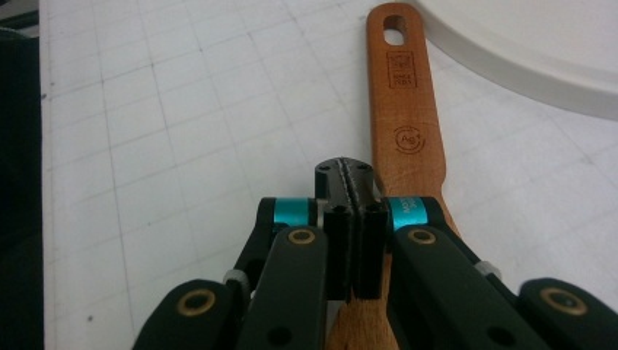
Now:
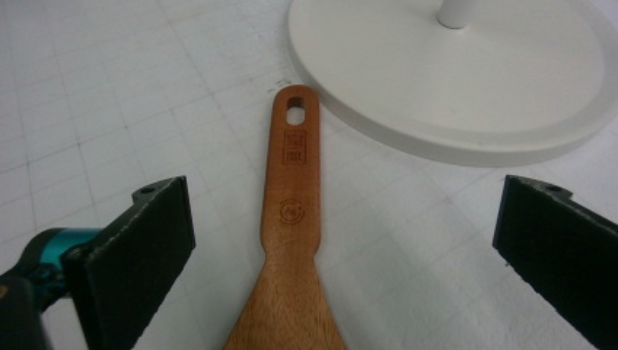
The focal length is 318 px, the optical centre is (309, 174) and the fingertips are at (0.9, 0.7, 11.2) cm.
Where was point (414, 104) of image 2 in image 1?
[546, 34]
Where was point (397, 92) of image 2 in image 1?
[522, 19]
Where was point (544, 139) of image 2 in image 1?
out of view
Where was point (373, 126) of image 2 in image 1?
[491, 58]
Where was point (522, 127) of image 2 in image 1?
out of view
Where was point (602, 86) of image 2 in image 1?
out of view
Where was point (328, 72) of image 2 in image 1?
out of view
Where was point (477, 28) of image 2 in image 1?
out of view
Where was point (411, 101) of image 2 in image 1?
[542, 31]
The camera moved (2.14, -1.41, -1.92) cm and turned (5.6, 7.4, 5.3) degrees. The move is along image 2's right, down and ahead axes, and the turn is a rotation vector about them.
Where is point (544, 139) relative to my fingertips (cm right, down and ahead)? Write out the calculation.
In image 1: out of view, so can't triangulate
Depth by eye ~ 15.2 cm
Right of the camera ~ 11.4 cm
Down from the camera ~ -1.7 cm
Offset = (right, down, depth) - fingertips = (11.4, -1.7, 15.2) - (0.9, 0.7, 11.2) = (10.5, -2.4, 4.0) cm
Between the fingers? no
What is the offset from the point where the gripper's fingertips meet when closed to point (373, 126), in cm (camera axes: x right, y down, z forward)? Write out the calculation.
In image 1: (491, 58)
Lens distortion: small
With the camera's turn undone = (491, 58) rotated by (-5.6, -7.4, -5.3) degrees = (427, 85)
Parallax in x = 427 - 373 = 54 px
Pixels from centre = 427 - 309 = 118 px
Depth = (focal length * move right - pixels from centre * move ahead) / parallax = (318 * 2.14 - 118 * (-1.92)) / 54 = (680.52 - (-226.56)) / 54 = 907.08 / 54 = 16.8 cm
Right of the camera = (x - centre x) * depth / focal length = (373 - 309) * 16.8 / 318 = 3.4 cm
Down from the camera = (y - centre y) * depth / focal length = (126 - 174) * 16.8 / 318 = -2.5 cm
Offset = (right, down, depth) - fingertips = (3.4, -2.5, 16.8) - (0.9, 0.7, 11.2) = (2.5, -3.2, 5.6) cm
Between the fingers? no
